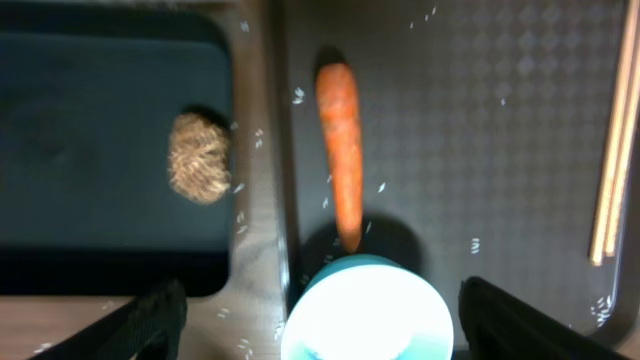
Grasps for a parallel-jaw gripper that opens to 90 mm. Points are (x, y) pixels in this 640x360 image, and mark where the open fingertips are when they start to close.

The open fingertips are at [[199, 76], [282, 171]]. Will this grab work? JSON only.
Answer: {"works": false, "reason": "misses"}

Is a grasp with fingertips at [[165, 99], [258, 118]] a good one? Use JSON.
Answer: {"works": false, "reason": "slips"}

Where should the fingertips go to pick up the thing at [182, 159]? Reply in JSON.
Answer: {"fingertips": [[162, 153], [250, 163]]}

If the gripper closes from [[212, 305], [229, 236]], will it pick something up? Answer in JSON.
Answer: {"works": true}

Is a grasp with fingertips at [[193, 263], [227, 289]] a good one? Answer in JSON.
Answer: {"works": true}

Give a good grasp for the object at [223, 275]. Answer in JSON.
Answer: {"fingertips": [[169, 278], [256, 274]]}

